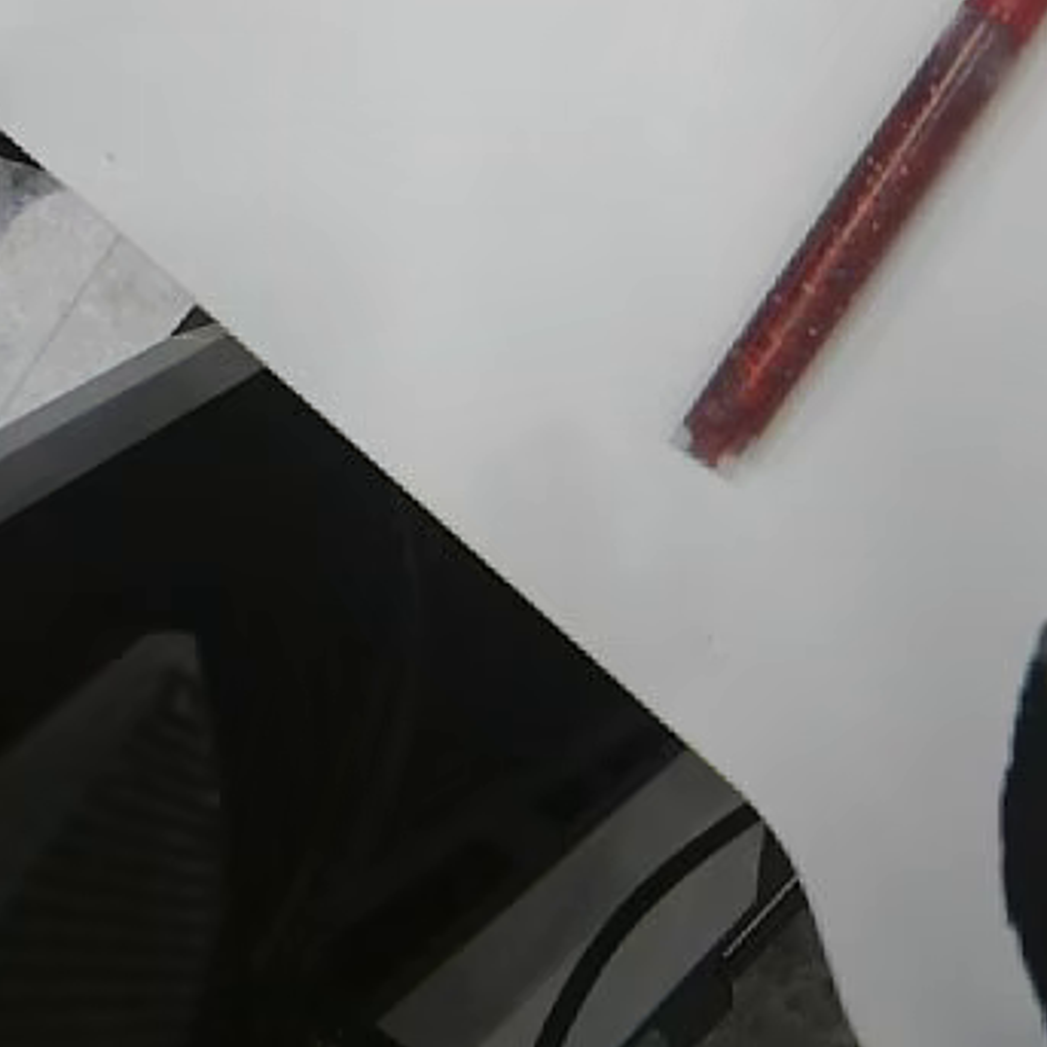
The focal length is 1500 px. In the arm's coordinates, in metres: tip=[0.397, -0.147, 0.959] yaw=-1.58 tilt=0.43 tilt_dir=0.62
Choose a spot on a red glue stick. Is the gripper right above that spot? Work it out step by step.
Red glue stick: pixel (902, 160)
Where the gripper would land: (825, 415)
Gap right in the picture: about 0.015 m
Gap up in the picture: about 0.049 m
Picture right, in the arm's axes = (cos(yaw), sin(yaw)) = (cos(-1.58), sin(-1.58)) = (-0.009, -1.000)
Picture up, in the arm's axes = (-sin(yaw), cos(yaw)) = (1.000, -0.009)
Move = gap right * picture right + gap up * picture up = 0.015 * (-0.009, -1.000) + 0.049 * (1.000, -0.009) = (0.049, -0.015) m
Goal = tip + move = (0.397, -0.147) + (0.049, -0.015) = (0.446, -0.162) m
Length of the move = sqrt(0.049^2 + (-0.015)^2) = 0.051 m
Lined up (within 0.02 m)? 0.051 >= 0.02, so no
